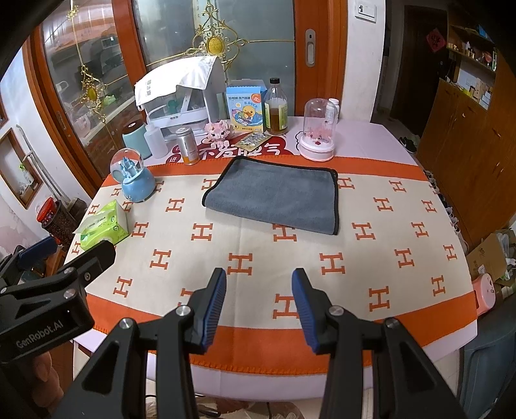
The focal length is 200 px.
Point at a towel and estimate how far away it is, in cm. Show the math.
Location: (274, 197)
Edge pixels: (216, 181), (338, 203)
Span in pixels = sqrt((338 - 216)^2 + (203 - 181)^2) = 124 px
True span: about 29.4 cm
Depth = focal length * true span / span in pixels = 200 * 29.4 / 124 = 47.4 cm
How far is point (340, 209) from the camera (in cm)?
42.0
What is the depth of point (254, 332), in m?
0.284
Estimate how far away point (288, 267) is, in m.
0.350
